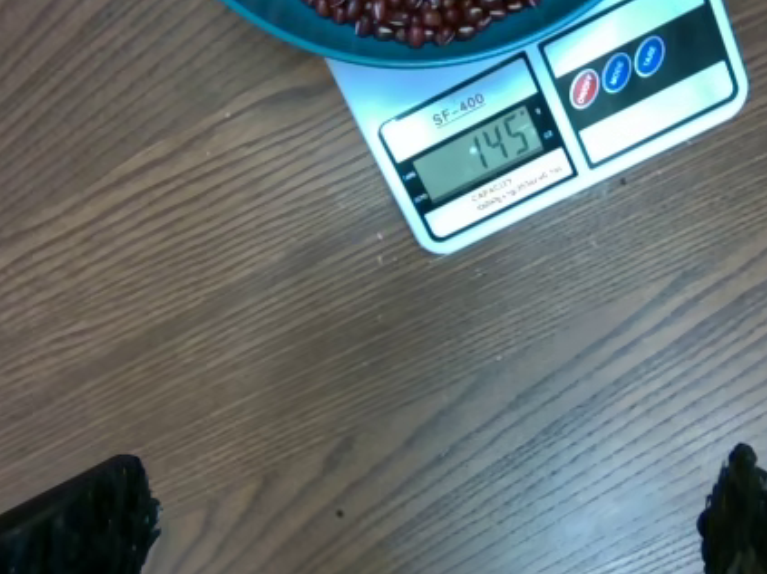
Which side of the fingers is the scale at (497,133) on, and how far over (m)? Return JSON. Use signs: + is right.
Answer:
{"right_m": 0.024}
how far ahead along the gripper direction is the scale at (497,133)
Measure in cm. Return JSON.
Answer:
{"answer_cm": 17.9}
